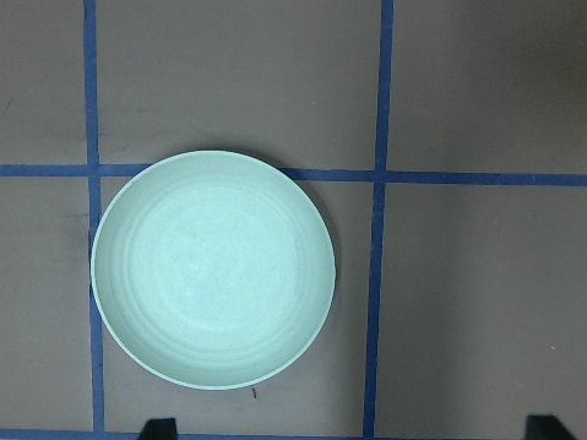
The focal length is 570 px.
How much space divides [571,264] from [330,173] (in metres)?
0.225

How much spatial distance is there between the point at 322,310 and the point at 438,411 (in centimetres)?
14.6

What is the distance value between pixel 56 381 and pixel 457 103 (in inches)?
16.74

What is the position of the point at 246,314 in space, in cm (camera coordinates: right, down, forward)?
(-4.0, 8.2, 49.5)

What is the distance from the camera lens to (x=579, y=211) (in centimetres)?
48.4

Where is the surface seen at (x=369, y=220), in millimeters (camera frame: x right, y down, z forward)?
(65, 0, 487)

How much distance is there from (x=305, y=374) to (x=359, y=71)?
26.6cm

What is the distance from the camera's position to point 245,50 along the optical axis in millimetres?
471

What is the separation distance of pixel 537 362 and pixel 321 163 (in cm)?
26.1

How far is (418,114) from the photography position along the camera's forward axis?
476mm

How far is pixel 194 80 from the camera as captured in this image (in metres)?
0.475

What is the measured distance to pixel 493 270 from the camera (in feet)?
1.610

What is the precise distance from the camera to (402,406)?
0.507 meters

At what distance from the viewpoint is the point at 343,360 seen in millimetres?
503

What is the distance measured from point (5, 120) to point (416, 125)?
344mm

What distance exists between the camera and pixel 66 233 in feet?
1.615

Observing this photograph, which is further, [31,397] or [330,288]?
[31,397]

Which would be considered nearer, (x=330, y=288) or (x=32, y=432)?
(x=330, y=288)

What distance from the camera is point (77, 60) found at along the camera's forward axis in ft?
1.556

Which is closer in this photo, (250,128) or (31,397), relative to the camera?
(250,128)

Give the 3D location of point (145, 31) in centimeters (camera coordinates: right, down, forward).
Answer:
(-12.2, -15.5, 47.1)
